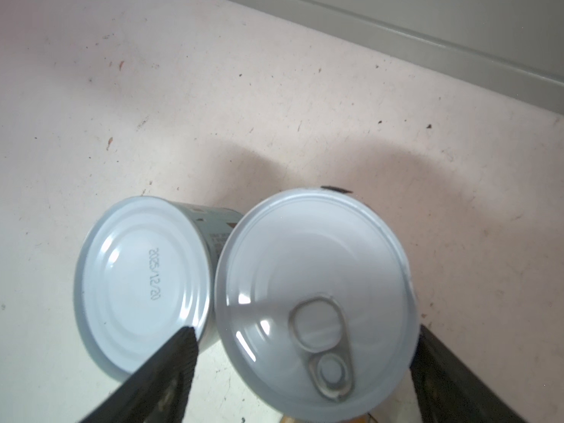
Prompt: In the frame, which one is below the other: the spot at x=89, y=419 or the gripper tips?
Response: the spot at x=89, y=419

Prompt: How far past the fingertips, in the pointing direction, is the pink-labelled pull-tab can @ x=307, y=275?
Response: 0.4 inches

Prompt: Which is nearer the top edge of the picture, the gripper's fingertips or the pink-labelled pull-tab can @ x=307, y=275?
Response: the pink-labelled pull-tab can @ x=307, y=275

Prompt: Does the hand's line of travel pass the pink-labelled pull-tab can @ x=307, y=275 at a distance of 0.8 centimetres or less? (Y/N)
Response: N

